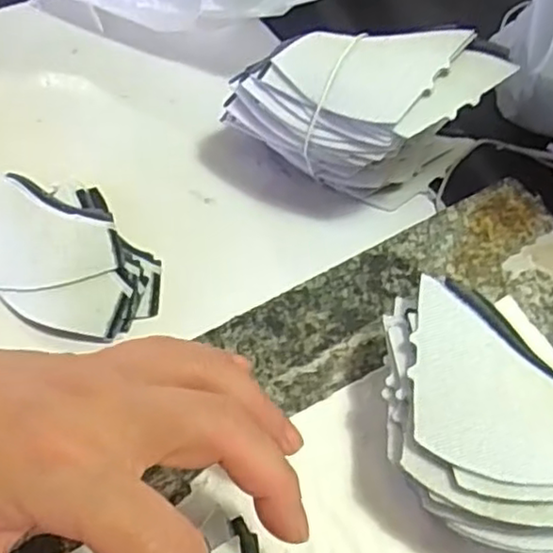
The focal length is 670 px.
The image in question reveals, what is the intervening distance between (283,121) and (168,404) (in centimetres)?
17.4

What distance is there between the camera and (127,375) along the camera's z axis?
0.715ft

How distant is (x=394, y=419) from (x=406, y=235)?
0.363 ft

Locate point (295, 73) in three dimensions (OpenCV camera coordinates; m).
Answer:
(0.009, -0.099, 0.327)

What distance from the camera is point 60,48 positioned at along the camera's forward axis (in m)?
0.446

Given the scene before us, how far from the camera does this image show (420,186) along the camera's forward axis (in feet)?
1.252

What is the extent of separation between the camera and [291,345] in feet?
0.995

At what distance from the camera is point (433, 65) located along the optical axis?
313 millimetres

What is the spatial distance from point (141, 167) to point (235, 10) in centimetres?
10.5

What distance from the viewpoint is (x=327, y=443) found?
0.917 ft

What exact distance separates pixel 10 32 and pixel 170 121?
0.138 metres

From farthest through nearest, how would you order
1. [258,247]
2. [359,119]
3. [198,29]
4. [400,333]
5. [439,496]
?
1. [198,29]
2. [258,247]
3. [359,119]
4. [400,333]
5. [439,496]

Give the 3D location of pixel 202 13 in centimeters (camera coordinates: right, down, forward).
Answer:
(-4.4, -15.6, 40.0)

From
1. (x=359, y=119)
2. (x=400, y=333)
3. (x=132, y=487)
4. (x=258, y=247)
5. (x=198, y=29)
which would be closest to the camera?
(x=132, y=487)

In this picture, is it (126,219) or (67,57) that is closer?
(126,219)

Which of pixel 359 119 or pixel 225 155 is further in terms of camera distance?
pixel 225 155

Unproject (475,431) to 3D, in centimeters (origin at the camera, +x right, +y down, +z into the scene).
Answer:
(6.9, 5.4, 23.2)

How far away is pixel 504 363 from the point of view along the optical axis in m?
0.246

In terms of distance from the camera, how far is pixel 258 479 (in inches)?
8.32

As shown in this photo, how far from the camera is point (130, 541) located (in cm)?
18.3

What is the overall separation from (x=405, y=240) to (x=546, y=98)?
3.76 inches

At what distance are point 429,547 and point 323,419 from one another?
65 mm

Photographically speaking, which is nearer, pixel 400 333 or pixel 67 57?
pixel 400 333
